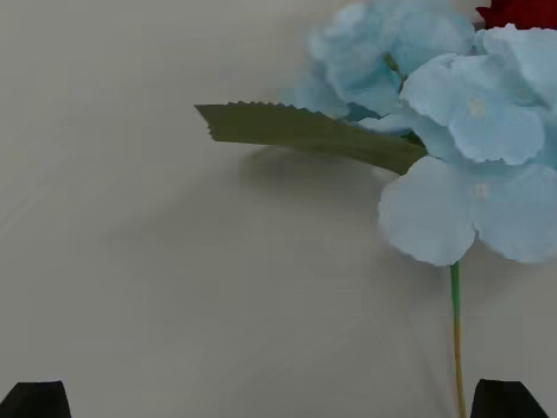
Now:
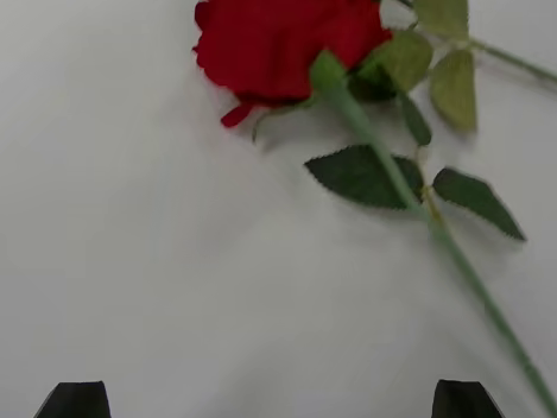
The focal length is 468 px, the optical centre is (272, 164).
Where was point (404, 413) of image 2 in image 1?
out of view
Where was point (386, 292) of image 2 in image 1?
out of view
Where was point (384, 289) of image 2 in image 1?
out of view
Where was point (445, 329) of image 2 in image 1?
out of view
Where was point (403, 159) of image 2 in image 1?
out of view
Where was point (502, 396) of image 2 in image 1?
out of view
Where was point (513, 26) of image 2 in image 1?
out of view
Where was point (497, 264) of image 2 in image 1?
out of view
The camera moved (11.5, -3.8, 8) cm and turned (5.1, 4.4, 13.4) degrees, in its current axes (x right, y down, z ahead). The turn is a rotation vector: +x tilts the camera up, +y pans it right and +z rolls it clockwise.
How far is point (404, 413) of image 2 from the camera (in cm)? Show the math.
Same point in image 1: out of view, so can't triangulate
Estimated depth ≈ 19.8 cm
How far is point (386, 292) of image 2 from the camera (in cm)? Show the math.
Same point in image 1: out of view, so can't triangulate
Estimated depth ≈ 21.7 cm
